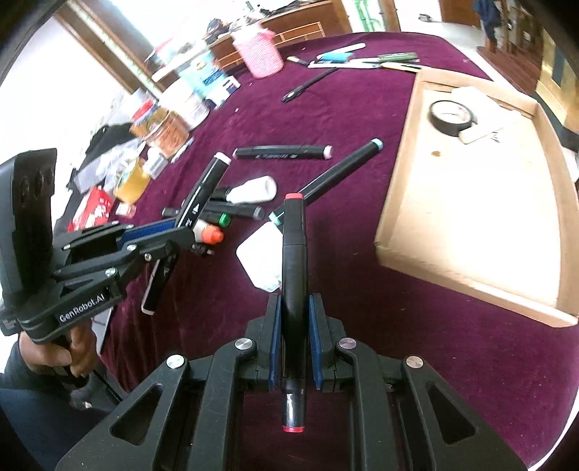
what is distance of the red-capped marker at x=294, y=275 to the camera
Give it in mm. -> Its depth is about 118 millimeters.
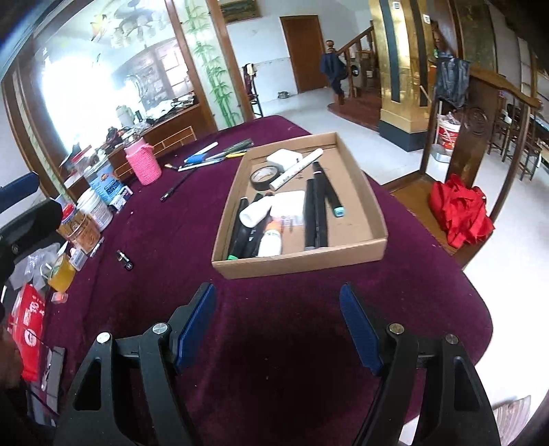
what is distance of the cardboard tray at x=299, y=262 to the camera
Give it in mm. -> Its depth is about 225 millimeters.
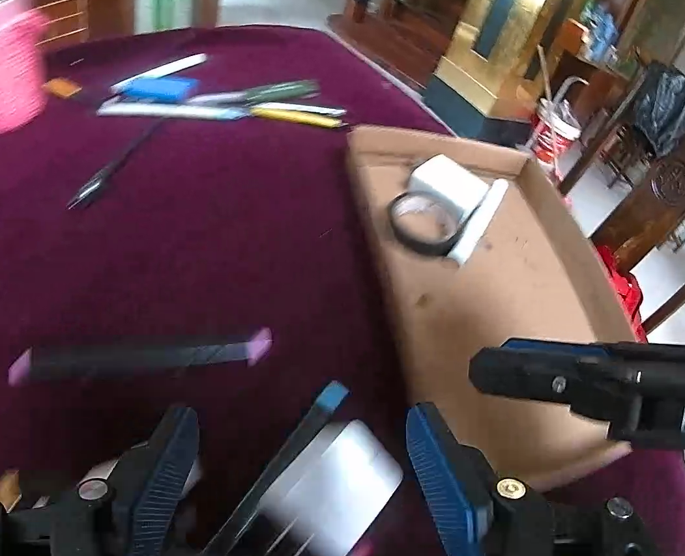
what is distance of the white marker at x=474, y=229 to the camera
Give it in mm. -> Its depth is about 318 millimeters.
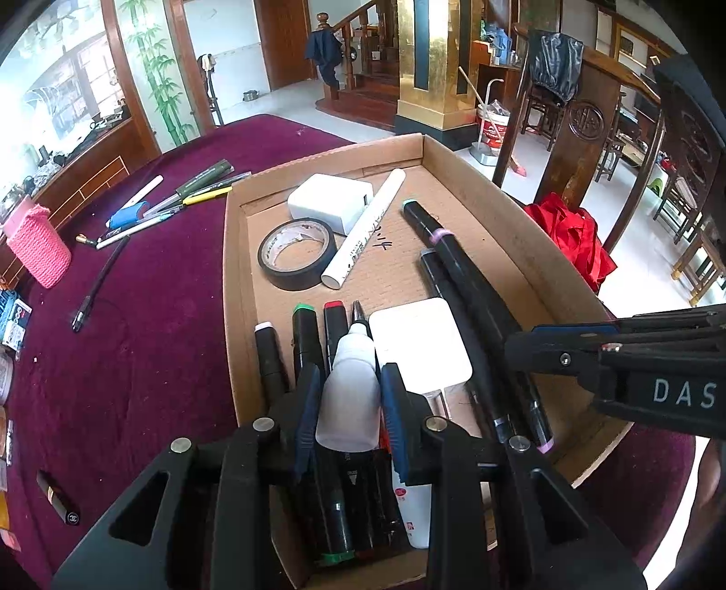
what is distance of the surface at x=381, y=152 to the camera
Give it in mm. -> Its depth is about 247 millimeters.
